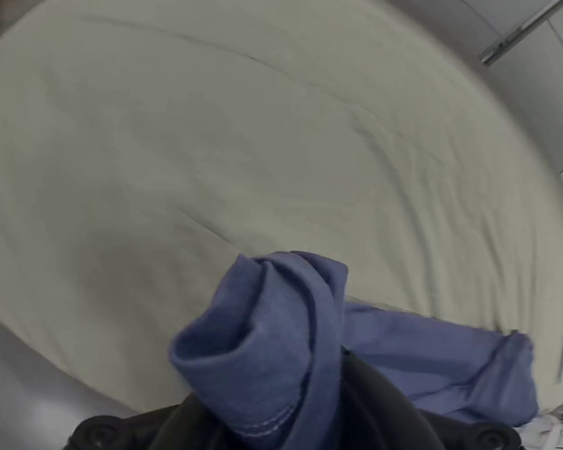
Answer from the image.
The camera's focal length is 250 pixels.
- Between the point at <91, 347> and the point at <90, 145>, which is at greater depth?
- The point at <90, 145>.
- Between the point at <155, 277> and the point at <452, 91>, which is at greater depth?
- The point at <452, 91>.
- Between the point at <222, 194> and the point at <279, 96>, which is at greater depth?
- The point at <279, 96>.
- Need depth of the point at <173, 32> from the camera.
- Around 22.0 cm.
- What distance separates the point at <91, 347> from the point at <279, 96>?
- Around 28.2 cm.
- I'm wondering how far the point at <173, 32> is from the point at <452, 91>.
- Around 53.8 cm.
